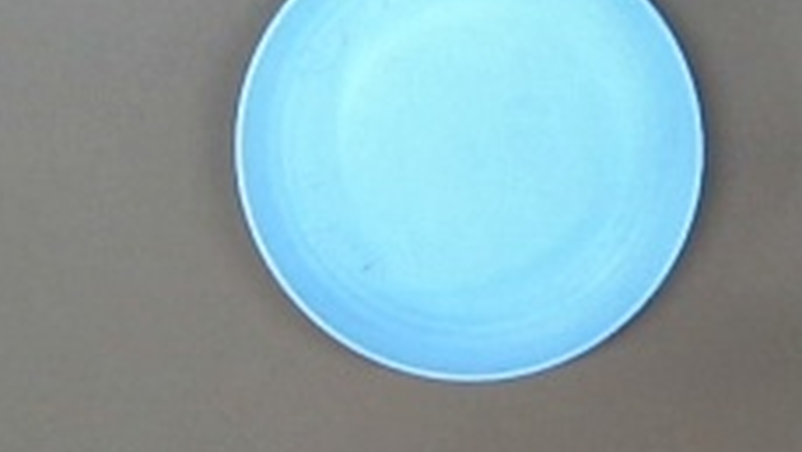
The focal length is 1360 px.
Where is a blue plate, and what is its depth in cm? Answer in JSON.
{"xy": [471, 113], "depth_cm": 59.4}
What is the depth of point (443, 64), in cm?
59.1
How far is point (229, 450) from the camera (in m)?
0.63
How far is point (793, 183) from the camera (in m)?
0.60
